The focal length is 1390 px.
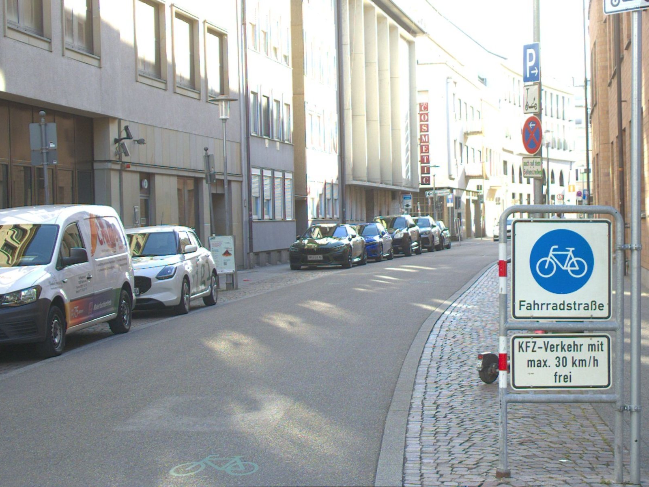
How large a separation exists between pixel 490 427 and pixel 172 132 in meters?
25.4

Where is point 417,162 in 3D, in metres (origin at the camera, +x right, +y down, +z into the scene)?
(5.20, -4.47, 77.41)

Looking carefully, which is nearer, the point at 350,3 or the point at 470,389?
the point at 470,389

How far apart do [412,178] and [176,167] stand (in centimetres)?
3955

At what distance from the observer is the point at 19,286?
15886 mm

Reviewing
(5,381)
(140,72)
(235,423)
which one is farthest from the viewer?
(140,72)

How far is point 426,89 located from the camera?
262 feet

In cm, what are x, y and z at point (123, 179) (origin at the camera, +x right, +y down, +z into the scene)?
(-453, -143, 3127)

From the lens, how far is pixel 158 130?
3372 cm

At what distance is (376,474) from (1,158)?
726 inches

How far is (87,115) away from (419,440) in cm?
2140

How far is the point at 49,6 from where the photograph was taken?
27171 mm

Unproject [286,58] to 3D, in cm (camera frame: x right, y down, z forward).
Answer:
(-130, -626, 4726)

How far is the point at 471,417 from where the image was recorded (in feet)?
35.8

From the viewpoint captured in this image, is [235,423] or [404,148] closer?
[235,423]

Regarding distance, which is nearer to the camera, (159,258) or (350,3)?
(159,258)

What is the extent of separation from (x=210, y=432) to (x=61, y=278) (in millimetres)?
6803

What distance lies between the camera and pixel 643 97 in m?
30.3

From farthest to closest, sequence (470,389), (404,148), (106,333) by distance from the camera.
1. (404,148)
2. (106,333)
3. (470,389)

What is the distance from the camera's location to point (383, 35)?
66465mm

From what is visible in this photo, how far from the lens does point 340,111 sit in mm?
56873

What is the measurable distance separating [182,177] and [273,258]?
10.1 meters

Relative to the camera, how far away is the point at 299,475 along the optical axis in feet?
27.8
